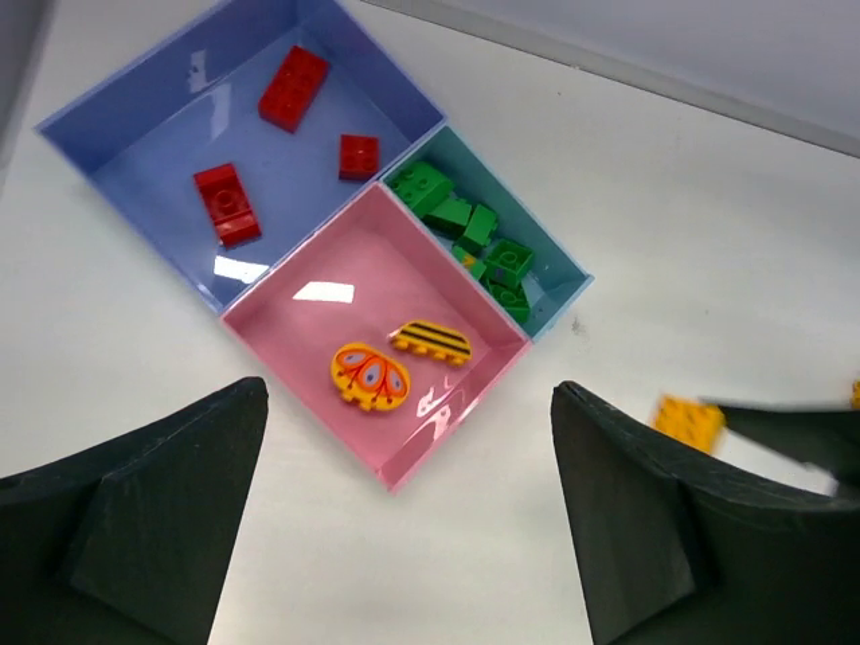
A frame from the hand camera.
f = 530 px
From the camera's view, which side of the green brick near (508, 261) should I push, left or right, to slide it away from the yellow brick near (688, 422)?
1) left
2) right

2

If a person looks straight into the lens, is the yellow brick near (688, 422) on their left side relative to the green brick near (508, 261)?
1) no
2) yes

2

If the green brick near (508, 261) and the yellow brick near (688, 422) were lined up directly in front of the lens without changing how far each is from it, which would stay fully visible, the yellow brick near (688, 422) or the green brick near (508, 261)?
1) the yellow brick
2) the green brick

1

Making a collage where they overlap and the real depth order is kept, which of the green brick near (508, 261) or the yellow brick near (688, 422) goes in front?
1) the green brick
2) the yellow brick

2

